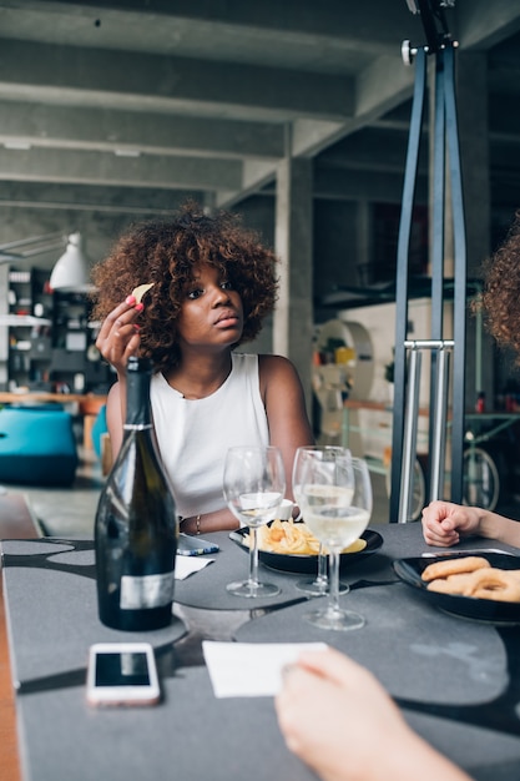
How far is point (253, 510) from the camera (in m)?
1.13
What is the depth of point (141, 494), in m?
1.00
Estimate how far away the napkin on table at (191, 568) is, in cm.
128.0
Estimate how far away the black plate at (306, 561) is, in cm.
123.6
